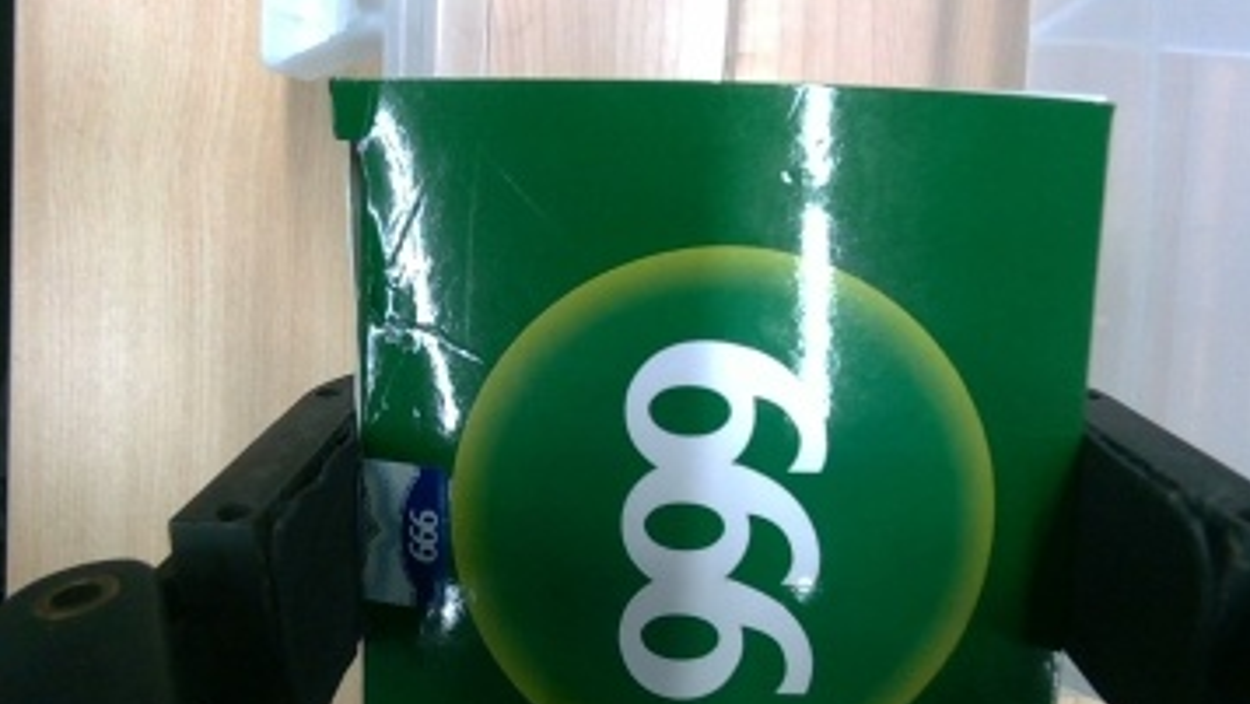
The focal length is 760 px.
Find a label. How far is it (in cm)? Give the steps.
Pixel: (723, 492)
Edges: (453, 511), (992, 511)
Apparent span = 992 − 453 = 539 px
Actual span ≈ 5.5 cm
Depth = focal length × actual span / apparent span = 760 × 5.5 / 539 = 7.8 cm
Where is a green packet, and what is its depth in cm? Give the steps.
Pixel: (726, 292)
Edges: (362, 430), (1080, 430)
Apparent span = 1080 − 362 = 718 px
Actual span ≈ 7.4 cm
Depth = focal length × actual span / apparent span = 760 × 7.4 / 718 = 7.8 cm
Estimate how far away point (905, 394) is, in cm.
7.5
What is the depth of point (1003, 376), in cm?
7.6
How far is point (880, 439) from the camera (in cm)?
7.6
